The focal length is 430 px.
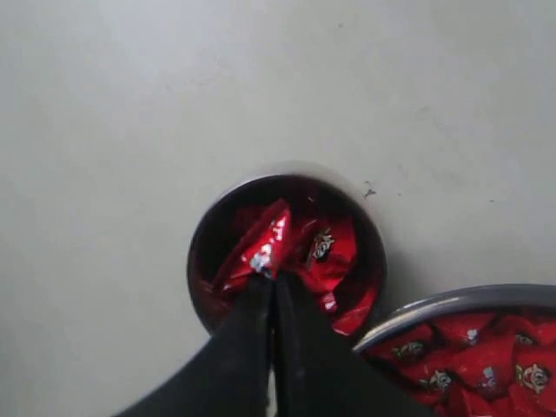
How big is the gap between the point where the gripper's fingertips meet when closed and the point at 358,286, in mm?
47

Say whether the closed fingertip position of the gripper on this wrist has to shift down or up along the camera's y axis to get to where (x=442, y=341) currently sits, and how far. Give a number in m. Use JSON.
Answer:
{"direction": "down", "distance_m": 0.037}

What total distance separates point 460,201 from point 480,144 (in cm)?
2.9

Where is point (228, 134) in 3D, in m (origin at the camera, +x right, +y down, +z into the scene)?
(-0.025, -0.029, 0.224)

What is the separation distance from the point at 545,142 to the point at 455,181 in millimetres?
45

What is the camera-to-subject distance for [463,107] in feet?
0.69

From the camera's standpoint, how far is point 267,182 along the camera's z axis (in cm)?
14.7

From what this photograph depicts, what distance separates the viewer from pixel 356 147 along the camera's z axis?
21.7cm

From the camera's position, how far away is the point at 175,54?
226 mm

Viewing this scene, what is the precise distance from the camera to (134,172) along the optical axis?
0.23 m

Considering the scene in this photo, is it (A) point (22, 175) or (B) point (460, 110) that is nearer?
(B) point (460, 110)

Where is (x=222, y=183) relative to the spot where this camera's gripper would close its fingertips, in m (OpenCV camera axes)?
(-0.028, -0.035, 0.105)

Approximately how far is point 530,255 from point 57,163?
0.811 feet

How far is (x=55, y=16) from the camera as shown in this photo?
232 millimetres

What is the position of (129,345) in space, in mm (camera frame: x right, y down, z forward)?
(-80, 84, 232)

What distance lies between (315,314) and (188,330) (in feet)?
0.51

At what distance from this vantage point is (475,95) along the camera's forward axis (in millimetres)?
210

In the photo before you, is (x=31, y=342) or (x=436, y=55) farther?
(x=31, y=342)

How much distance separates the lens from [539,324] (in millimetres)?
190

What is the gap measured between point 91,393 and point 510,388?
211mm

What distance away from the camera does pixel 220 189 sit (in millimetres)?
225

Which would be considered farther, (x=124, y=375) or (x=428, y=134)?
(x=124, y=375)

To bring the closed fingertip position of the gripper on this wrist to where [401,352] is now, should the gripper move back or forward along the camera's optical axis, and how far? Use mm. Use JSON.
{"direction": "forward", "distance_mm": 71}

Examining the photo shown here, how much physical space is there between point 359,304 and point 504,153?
11.6 centimetres

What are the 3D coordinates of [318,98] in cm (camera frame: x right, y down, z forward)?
(2.1, -4.7, 21.8)
